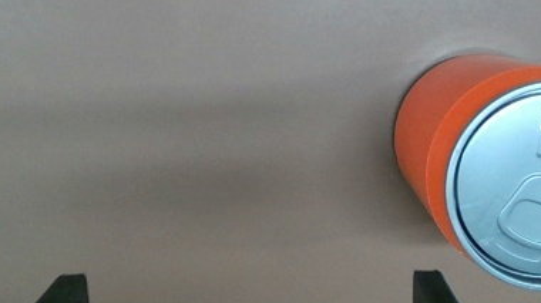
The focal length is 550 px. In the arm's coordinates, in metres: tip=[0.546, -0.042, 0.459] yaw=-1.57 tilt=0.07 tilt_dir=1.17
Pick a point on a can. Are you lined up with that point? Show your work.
Can: pixel (536, 169)
Spot straight below the gripper: (302, 97)
Offset right in the picture: about 0.184 m
Offset up in the picture: about -0.032 m
Picture right, in the arm's axes = (cos(yaw), sin(yaw)) = (cos(-1.57), sin(-1.57)) = (0.001, -1.000)
Picture up, in the arm's axes = (-sin(yaw), cos(yaw)) = (1.000, 0.001)
Move = offset right * picture right + offset up * picture up = 0.184 * (0.001, -1.000) + (-0.032) * (1.000, 0.001) = (-0.032, -0.184) m
New position = tip + move = (0.546, -0.042) + (-0.032, -0.184) = (0.514, -0.226) m
Distance to move = sqrt((-0.032)^2 + (-0.184)^2) = 0.187 m
Lined up (within 0.02 m)? 0.187 >= 0.02, so no
